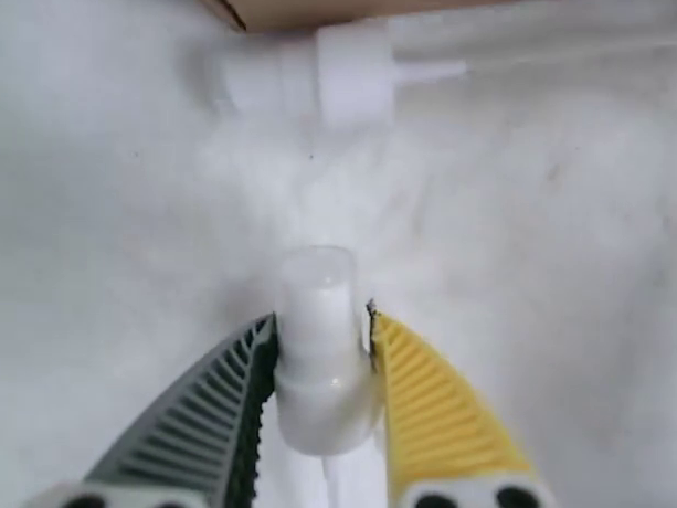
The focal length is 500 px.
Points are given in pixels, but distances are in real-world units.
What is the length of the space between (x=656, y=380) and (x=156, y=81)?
0.193 metres

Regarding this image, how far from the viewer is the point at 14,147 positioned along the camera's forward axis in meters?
0.156

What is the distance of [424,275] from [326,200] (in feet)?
0.133

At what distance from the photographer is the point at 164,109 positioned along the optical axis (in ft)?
0.511

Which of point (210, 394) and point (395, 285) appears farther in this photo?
point (395, 285)

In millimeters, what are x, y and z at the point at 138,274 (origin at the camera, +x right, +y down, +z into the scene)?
(-66, 7, 165)

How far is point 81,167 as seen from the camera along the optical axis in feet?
0.517

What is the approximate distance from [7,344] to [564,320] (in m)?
0.189

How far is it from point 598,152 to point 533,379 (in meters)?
0.078

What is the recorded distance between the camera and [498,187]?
157 millimetres

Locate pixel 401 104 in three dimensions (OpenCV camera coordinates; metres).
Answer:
(0.020, -0.047, 0.156)

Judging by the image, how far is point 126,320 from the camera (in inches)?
6.67

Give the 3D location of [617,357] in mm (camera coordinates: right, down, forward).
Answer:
(95, 35, 171)

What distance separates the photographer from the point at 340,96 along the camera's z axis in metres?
0.147

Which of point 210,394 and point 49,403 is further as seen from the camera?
point 49,403

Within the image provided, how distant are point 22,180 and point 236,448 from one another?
123mm

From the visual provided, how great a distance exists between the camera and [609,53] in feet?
0.503

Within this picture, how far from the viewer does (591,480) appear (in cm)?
17.9

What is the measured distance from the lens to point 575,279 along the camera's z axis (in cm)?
16.4

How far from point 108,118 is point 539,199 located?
5.40 inches

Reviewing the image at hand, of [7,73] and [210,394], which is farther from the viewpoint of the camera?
[7,73]
